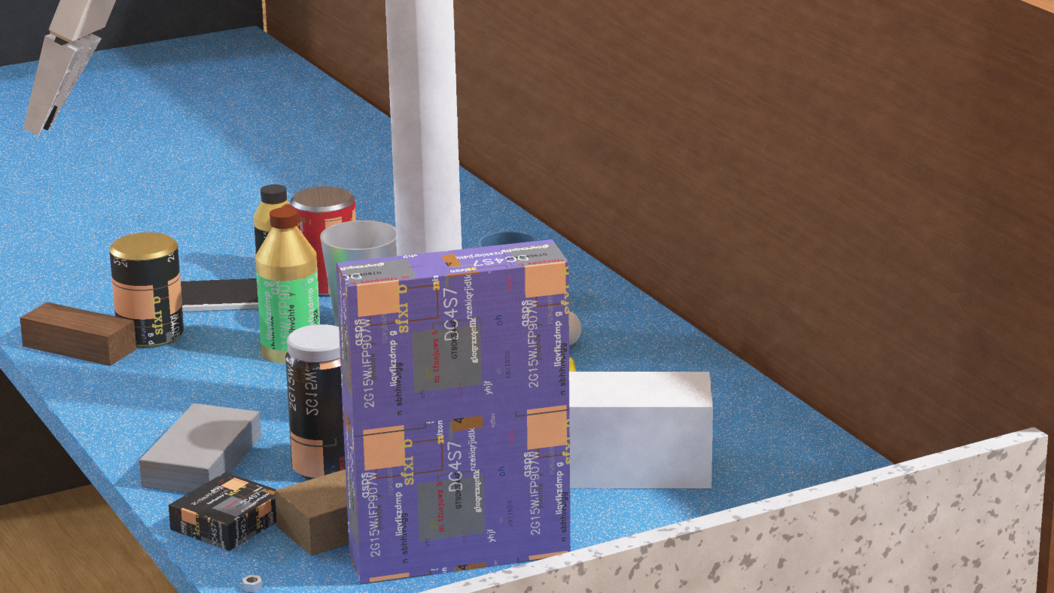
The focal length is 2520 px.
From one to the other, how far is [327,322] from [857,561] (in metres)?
0.820

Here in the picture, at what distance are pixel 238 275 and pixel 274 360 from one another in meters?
0.253

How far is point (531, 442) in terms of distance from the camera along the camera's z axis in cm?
227.1

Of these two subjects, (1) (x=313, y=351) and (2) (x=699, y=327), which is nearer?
(1) (x=313, y=351)

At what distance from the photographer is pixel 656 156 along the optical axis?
2.853 m

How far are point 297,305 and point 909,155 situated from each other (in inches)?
27.26

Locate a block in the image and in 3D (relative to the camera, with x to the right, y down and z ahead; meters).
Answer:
(78,333), at (-0.485, 0.040, 2.728)

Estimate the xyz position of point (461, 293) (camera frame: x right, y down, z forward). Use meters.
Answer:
(-0.057, -0.003, 2.197)

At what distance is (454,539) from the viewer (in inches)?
90.15

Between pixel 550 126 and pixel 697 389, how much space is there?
711 mm

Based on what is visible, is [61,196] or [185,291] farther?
[61,196]

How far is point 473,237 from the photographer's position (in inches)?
120.11

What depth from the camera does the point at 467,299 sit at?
7.219 feet

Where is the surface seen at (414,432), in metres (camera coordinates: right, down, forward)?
(-0.100, 0.120, 2.237)

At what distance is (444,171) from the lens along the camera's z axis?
2.453m

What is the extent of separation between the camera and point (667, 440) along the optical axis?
242.6 cm

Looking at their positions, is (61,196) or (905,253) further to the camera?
(61,196)

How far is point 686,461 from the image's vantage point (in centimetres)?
243.4
